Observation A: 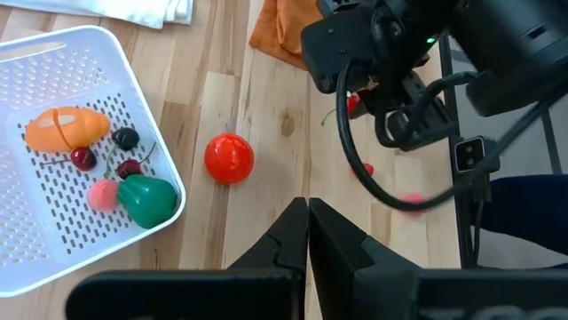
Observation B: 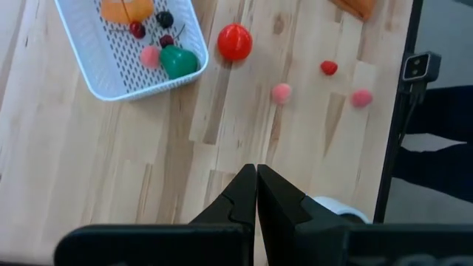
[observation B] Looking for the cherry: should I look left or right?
left
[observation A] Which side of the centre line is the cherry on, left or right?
left
